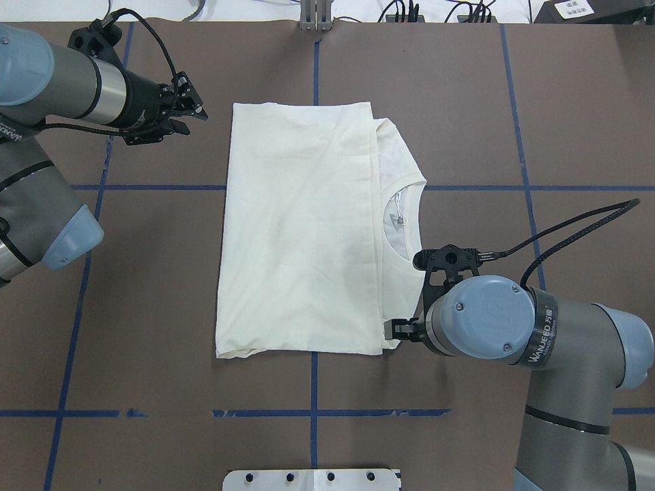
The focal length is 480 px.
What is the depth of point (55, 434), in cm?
73.9
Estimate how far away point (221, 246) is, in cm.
85.3
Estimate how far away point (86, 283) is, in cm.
82.7
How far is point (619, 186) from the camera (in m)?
0.903
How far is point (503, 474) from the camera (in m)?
0.731
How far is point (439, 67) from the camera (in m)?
1.002
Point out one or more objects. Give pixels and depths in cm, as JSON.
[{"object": "grey aluminium frame post", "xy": [315, 15], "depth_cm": 99.4}]
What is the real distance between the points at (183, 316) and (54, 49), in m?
0.458
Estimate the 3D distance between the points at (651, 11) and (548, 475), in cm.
120.0
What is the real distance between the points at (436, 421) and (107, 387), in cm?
52.9
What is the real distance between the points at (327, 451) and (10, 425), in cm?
49.4
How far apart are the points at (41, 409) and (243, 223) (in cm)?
43.7
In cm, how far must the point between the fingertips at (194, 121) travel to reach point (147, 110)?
15.1
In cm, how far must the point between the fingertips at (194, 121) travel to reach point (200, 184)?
16.2
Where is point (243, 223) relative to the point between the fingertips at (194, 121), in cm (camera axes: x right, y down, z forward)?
6.1, 15.8, 9.5
